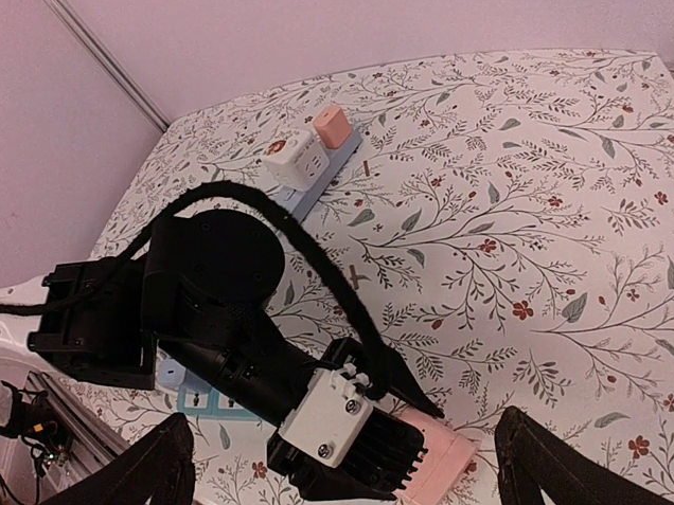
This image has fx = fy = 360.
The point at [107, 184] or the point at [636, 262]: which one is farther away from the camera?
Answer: the point at [107, 184]
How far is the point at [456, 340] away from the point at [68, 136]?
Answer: 89.5 cm
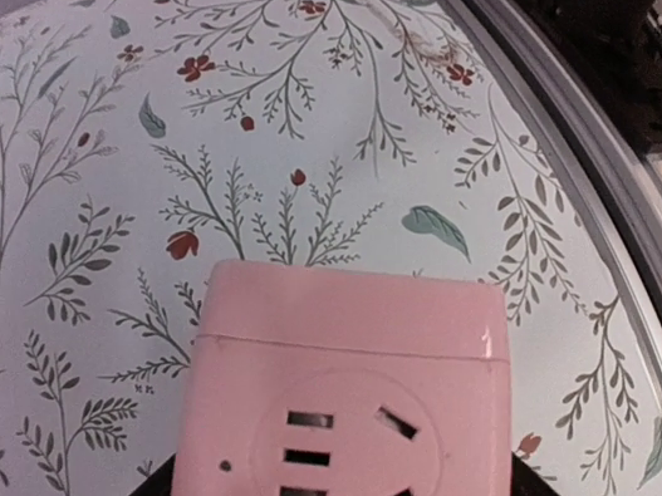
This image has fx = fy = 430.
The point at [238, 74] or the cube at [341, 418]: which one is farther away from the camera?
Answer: the point at [238, 74]
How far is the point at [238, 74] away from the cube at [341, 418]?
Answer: 16.9 cm
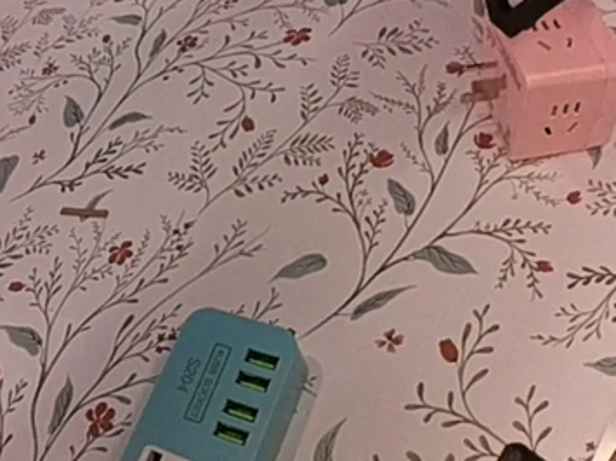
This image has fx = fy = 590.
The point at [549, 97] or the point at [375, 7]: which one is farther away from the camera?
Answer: the point at [375, 7]
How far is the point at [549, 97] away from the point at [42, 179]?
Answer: 28.3 cm
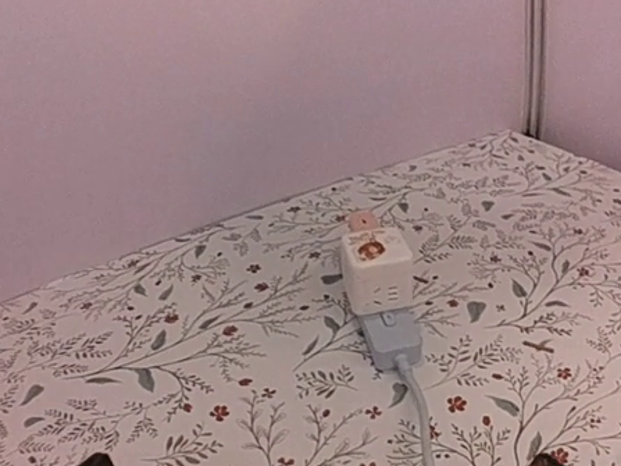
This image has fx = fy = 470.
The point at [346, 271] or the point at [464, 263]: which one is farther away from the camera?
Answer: the point at [464, 263]
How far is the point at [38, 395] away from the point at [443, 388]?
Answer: 39.3 cm
